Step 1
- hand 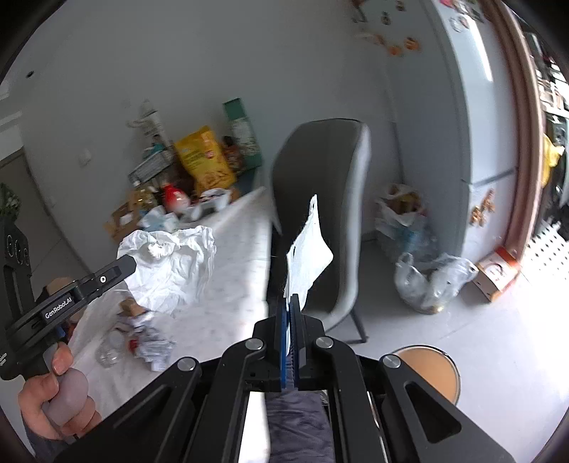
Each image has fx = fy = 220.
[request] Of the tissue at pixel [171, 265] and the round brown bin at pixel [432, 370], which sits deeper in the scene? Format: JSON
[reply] {"value": "round brown bin"}
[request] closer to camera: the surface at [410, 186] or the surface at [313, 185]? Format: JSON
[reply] {"value": "surface at [313, 185]"}
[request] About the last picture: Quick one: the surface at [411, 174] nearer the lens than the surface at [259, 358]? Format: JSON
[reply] {"value": false}
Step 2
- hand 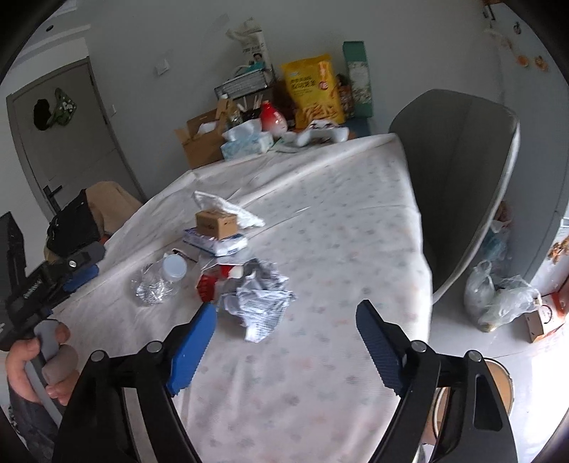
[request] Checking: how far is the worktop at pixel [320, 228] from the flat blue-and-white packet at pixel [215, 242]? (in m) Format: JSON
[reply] {"value_m": 0.136}
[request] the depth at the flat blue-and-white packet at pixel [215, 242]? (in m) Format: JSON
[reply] {"value_m": 0.243}
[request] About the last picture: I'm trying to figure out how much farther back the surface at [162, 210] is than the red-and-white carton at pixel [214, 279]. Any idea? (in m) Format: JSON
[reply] {"value_m": 0.266}
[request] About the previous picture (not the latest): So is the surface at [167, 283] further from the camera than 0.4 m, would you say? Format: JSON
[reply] {"value": false}
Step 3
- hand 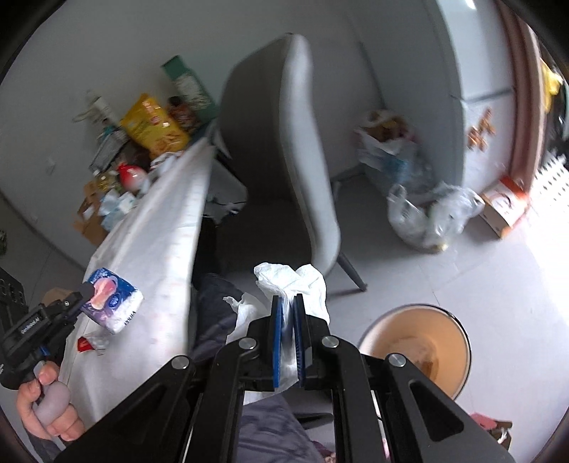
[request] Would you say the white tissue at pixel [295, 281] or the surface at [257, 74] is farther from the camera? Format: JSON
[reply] {"value": "surface at [257, 74]"}
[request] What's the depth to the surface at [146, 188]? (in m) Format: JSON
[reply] {"value_m": 0.561}
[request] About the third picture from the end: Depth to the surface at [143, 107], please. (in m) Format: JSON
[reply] {"value_m": 0.795}
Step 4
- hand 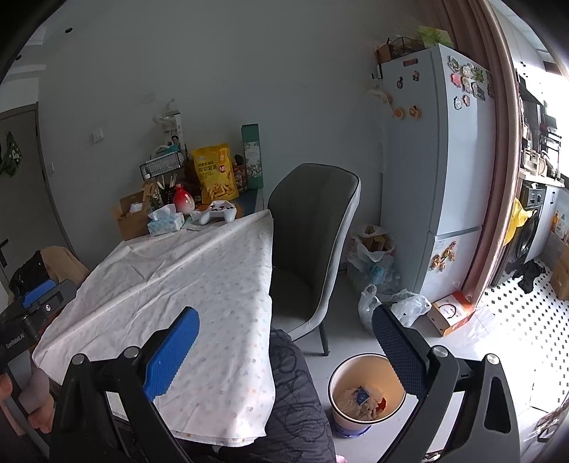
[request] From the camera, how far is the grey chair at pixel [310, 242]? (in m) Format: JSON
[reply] {"value_m": 0.846}
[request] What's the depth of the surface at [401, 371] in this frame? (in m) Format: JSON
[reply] {"value_m": 0.073}
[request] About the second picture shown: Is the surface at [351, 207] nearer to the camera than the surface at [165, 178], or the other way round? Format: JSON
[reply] {"value": "surface at [351, 207]"}
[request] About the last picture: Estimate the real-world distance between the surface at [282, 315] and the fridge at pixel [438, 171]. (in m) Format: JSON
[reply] {"value_m": 0.875}
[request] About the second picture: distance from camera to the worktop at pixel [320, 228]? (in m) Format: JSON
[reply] {"value_m": 0.288}
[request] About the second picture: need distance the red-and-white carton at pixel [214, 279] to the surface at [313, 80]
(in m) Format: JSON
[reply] {"value_m": 0.763}
